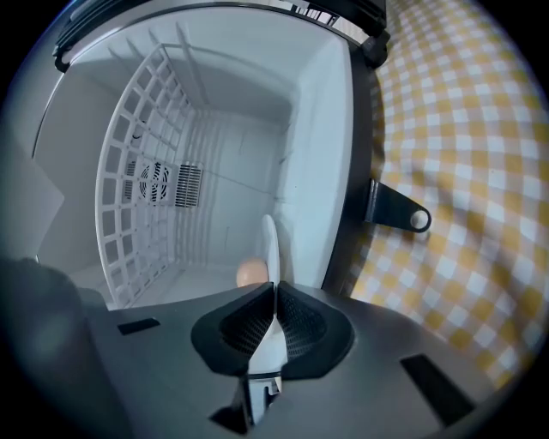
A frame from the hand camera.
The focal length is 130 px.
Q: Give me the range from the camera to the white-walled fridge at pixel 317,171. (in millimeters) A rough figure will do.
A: about 99 mm
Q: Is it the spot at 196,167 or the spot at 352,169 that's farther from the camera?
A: the spot at 196,167
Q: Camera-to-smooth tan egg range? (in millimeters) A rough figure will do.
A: about 139 mm
